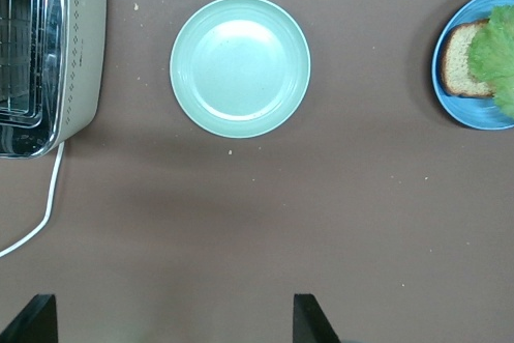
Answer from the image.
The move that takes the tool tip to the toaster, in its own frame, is 149 mm left, 188 mm up and 252 mm forward.
